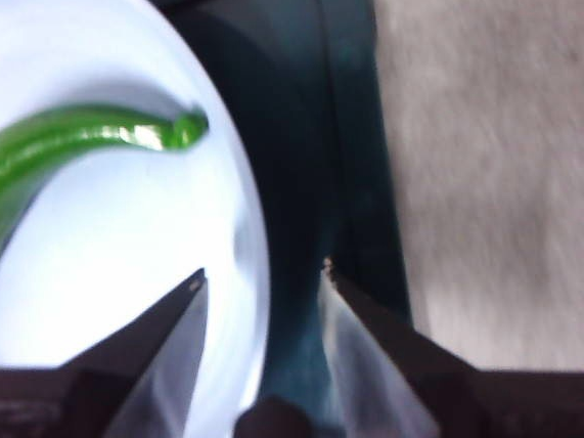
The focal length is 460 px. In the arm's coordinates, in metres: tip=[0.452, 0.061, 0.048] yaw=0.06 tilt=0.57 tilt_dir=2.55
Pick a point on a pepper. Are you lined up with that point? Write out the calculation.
Pepper: at (27, 177)
Spot straight below the gripper: (274, 298)
Offset right in the picture ≈ -0.093 m
Offset up in the picture ≈ 0.031 m
Picture right, in the arm's axes = (cos(yaw), sin(yaw)) = (cos(0.06), sin(0.06)) = (0.998, 0.060)
Picture up, in the arm's axes = (-sin(yaw), cos(yaw)) = (-0.060, 0.998)
Move = offset right × picture right + offset up × picture up = -0.093 × (0.998, 0.060) + 0.031 × (-0.060, 0.998) = (-0.095, 0.025) m
Target = tip + move = (0.452, 0.061) + (-0.095, 0.025) = (0.357, 0.086) m
Distance to move = √((-0.095)² + 0.025²) = 0.098 m
Lined up (within 0.02 m)? 0.098 ≥ 0.02, so no
